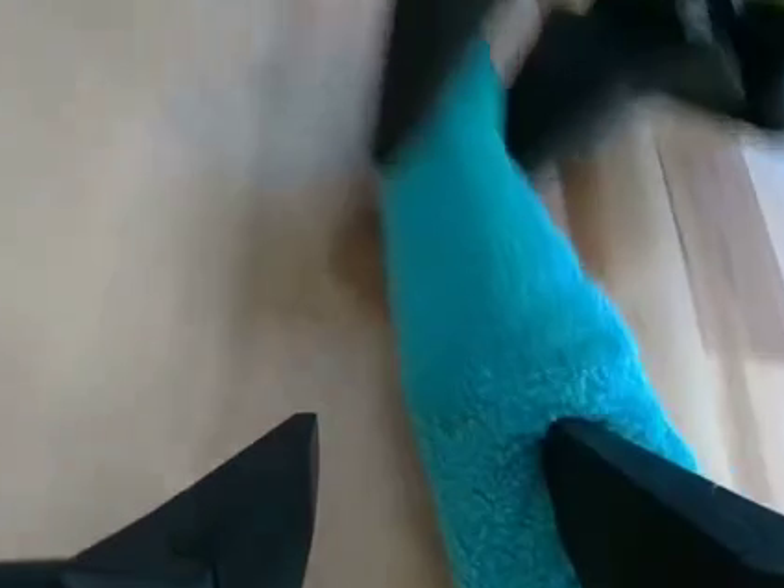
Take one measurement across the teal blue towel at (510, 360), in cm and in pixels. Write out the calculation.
Real span: about 4.4 cm
Edges: (404, 389), (626, 329)
Apparent span = sqrt((626 - 404)^2 + (389 - 329)^2) = 230 px
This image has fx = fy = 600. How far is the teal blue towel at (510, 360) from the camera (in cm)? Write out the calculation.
Distance = focal length * real span / apparent span = 600 * 4.4 / 230 = 11.5 cm
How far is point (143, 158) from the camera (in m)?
0.153
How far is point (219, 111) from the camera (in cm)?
16.7
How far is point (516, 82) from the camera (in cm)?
17.9
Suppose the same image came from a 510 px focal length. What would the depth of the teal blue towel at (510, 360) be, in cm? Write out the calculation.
Distance = focal length * real span / apparent span = 510 * 4.4 / 230 = 9.8 cm
